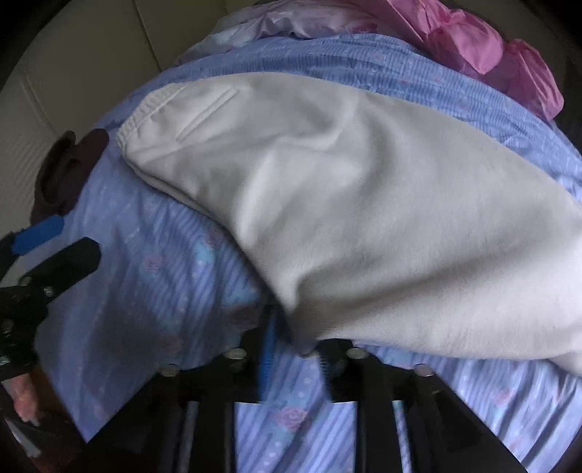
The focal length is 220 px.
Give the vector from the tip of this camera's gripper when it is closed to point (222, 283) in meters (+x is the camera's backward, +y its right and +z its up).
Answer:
(-0.013, -0.049, 0.014)

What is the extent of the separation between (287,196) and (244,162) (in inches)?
1.64

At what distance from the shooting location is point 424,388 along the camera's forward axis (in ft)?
0.181

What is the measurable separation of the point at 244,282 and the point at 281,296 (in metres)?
0.036

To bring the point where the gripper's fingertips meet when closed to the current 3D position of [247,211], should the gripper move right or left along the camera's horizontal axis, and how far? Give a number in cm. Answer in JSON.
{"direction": "left", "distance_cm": 3.0}

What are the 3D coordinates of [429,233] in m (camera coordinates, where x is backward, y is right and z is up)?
(-0.121, 0.084, 0.010)

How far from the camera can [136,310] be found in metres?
0.144

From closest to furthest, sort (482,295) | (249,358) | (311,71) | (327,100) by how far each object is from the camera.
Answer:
(249,358), (482,295), (327,100), (311,71)

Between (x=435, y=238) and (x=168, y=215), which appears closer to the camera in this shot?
(x=435, y=238)

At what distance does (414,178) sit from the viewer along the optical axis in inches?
5.69

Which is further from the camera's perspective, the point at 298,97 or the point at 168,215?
the point at 298,97

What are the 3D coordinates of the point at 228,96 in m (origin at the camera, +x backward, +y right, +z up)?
(-0.209, -0.077, 0.179)

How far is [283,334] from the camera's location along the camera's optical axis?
124 mm

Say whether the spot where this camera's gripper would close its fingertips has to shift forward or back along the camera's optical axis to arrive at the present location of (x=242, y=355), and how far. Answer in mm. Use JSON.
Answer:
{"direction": "back", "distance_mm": 55}

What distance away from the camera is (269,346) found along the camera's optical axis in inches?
3.58

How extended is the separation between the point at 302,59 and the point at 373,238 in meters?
0.345

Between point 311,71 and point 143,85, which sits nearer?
point 311,71

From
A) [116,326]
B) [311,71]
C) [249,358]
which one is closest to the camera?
[249,358]

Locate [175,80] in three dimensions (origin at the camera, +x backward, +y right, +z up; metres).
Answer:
(-0.394, -0.308, 0.440)

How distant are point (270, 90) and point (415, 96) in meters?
0.199

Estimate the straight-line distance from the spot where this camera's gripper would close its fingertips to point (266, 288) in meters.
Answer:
0.023

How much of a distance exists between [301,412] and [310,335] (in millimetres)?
54

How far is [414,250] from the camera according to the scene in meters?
0.116

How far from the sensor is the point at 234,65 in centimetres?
31.6

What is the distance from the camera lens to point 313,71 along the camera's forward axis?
27.5cm

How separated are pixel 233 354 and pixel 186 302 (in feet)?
0.280

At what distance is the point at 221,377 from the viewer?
2.52 inches
